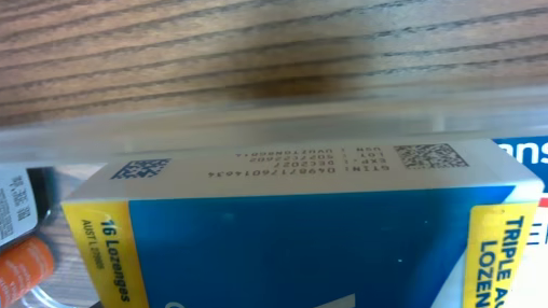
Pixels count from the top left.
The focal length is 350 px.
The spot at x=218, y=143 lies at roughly 6.2in from the camera.
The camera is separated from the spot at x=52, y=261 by 7.4in.
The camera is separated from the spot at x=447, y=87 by 5.4in.
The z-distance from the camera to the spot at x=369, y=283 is 2.3in.
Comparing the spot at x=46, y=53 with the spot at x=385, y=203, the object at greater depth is the spot at x=46, y=53.
